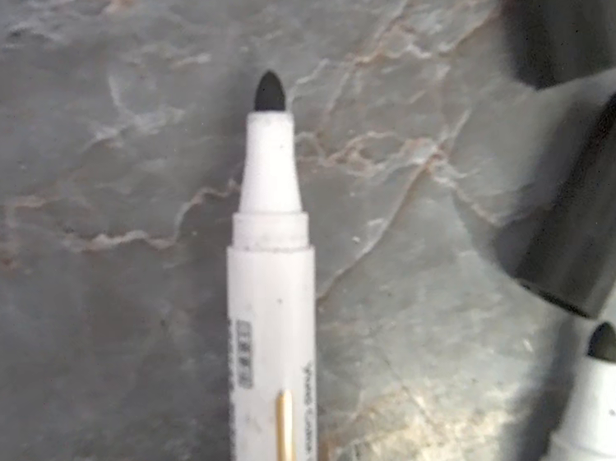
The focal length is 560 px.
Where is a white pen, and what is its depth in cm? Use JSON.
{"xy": [272, 253], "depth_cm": 8.1}
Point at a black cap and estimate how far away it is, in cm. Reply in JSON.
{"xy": [590, 228], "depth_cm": 8.8}
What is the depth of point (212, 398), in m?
0.10
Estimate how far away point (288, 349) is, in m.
0.08
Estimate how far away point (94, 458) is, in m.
0.10
